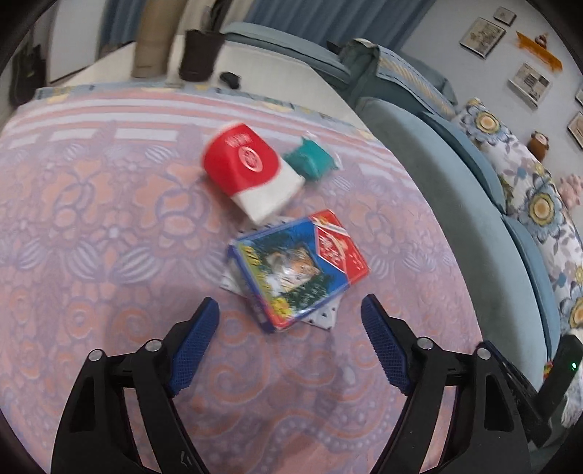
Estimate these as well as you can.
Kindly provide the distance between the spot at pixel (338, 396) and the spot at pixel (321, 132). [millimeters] I'd say 326 millimeters.
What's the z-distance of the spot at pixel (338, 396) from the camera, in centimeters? Looks like 12.1 centimeters.
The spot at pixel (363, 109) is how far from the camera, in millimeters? I'd estimate 883 millimeters.
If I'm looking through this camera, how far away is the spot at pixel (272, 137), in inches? Roughly 9.7 inches from the viewpoint.
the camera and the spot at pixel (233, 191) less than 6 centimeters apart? no
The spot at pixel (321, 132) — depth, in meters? The camera is 0.309 meters from the spot at pixel (321, 132).
